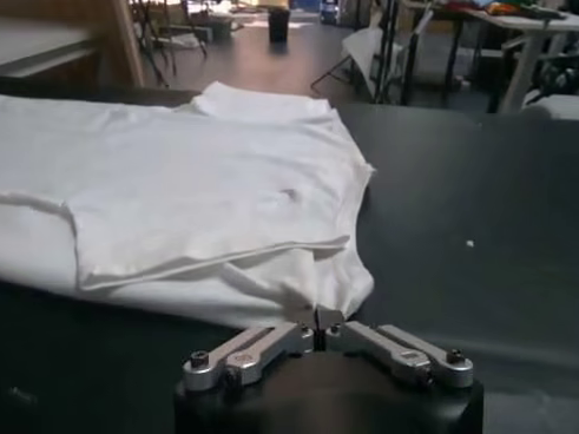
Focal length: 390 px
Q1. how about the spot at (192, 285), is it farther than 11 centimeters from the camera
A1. Yes

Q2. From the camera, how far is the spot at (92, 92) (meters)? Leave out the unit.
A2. 0.609

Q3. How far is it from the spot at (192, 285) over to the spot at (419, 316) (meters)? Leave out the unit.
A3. 0.146

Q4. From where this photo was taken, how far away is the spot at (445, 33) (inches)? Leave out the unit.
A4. 168.5

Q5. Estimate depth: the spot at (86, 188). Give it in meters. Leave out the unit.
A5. 0.345

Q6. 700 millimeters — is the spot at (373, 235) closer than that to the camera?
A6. Yes

